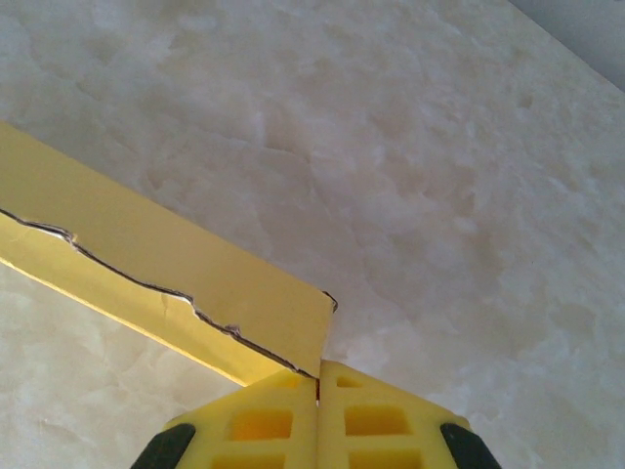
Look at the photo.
Prompt: Is it point (104, 356) or point (410, 97) that's farther from the camera?
Response: point (410, 97)

Prompt: In this image, which is closer: point (515, 247) or point (277, 266)?
Response: point (277, 266)

Prompt: Can you tell how far point (428, 252) is from the camera (mm)?
Response: 262 millimetres

Prompt: camera to point (258, 297) distance pls
Report lengths in mm.
Response: 91 millimetres

Prompt: Give the depth of point (206, 133) relative to the camera. Report lengths in mm.
Response: 250 millimetres

Prompt: Please determine how far apart point (258, 297) and point (428, 252) are. Report lengths in mm.
Response: 193 millimetres

